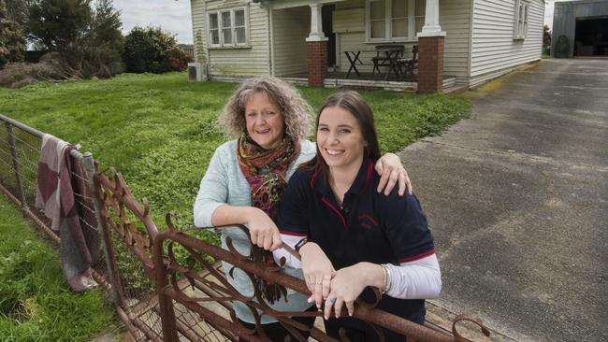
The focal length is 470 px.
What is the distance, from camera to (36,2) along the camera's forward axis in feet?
73.0

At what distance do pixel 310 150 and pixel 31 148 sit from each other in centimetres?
308

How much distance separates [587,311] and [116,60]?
24941 millimetres

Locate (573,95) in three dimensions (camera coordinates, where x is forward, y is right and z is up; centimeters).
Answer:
(1189, 689, 192)

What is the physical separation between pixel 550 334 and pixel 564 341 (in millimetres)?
85

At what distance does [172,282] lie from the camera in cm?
199

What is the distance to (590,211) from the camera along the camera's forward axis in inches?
187

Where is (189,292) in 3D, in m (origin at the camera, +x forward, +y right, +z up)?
(3.36, -0.83, -0.87)

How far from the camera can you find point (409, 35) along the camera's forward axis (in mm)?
12953

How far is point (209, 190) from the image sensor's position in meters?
1.98

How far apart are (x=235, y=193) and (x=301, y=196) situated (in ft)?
1.32

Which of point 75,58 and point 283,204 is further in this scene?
point 75,58

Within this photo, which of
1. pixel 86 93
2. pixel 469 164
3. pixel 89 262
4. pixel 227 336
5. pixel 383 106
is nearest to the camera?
pixel 227 336

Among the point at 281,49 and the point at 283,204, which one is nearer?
the point at 283,204

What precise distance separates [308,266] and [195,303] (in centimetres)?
72

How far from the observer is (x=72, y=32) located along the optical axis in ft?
73.8

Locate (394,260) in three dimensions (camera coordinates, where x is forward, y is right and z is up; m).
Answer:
(1.68, 0.33, -0.32)

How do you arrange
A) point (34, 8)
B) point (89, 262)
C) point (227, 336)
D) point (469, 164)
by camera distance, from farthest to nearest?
point (34, 8) → point (469, 164) → point (89, 262) → point (227, 336)

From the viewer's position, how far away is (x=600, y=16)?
25.2 meters

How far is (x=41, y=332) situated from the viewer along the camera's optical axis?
113 inches

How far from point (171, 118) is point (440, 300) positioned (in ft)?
24.1

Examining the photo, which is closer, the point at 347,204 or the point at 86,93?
the point at 347,204

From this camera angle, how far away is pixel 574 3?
84.1ft
